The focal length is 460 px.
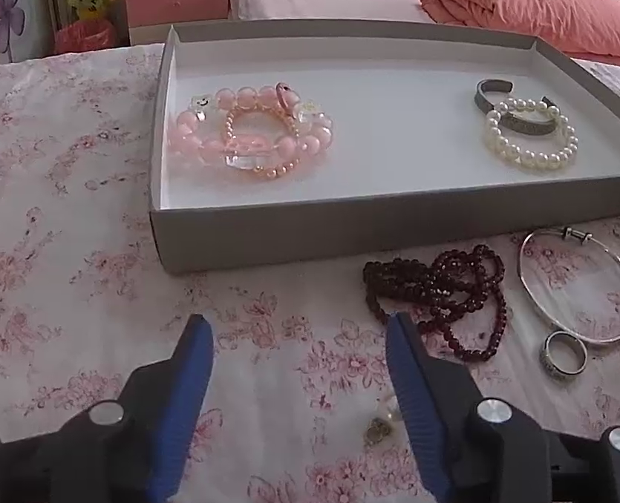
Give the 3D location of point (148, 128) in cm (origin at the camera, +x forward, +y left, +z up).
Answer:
(25.4, 9.7, 7.2)

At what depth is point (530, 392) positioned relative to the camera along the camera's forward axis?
0.153 m

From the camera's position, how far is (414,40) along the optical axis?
334mm

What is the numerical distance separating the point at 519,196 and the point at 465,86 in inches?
6.63

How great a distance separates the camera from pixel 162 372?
0.091m

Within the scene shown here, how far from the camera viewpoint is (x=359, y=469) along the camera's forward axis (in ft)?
0.434

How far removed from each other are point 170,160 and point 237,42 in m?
0.135

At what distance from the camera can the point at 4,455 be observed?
63mm

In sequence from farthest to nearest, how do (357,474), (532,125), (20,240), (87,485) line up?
(532,125) → (20,240) → (357,474) → (87,485)

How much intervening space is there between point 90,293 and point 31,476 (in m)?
0.117

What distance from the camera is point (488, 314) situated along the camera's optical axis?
17.7 cm

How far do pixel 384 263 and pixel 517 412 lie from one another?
0.115 metres

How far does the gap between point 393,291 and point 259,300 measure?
53mm

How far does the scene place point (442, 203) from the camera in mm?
179

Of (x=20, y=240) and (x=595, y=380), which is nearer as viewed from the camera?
(x=595, y=380)

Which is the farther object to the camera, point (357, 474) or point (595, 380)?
point (595, 380)

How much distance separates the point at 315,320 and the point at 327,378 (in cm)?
2.5

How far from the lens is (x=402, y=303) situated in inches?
7.06

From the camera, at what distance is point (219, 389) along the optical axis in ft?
0.486

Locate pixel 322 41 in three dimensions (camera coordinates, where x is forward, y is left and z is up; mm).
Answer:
(319, -10, 158)

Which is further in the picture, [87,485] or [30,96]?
[30,96]

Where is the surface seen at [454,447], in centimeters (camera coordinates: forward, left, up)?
(7.2, -2.5, -3.5)

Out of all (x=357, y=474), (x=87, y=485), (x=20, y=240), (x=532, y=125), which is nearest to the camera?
(x=87, y=485)
